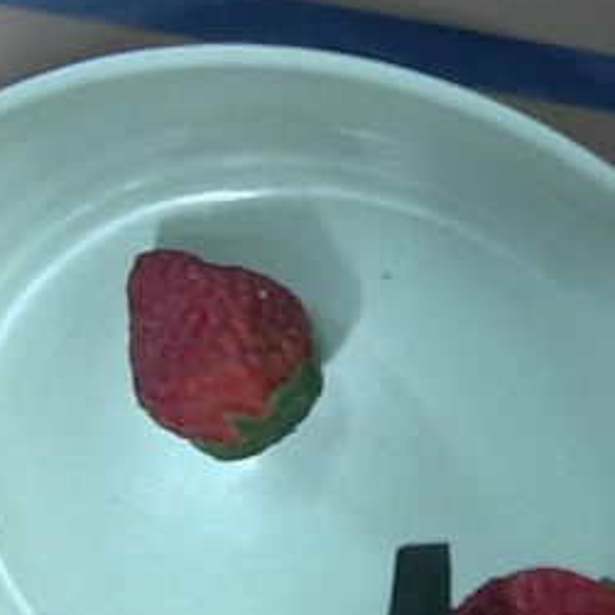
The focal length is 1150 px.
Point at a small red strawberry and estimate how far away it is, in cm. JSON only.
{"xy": [226, 373], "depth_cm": 19.2}
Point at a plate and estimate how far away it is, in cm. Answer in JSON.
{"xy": [13, 569], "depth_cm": 23.7}
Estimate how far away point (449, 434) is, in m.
0.221
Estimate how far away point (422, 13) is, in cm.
19.1
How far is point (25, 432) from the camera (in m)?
0.223
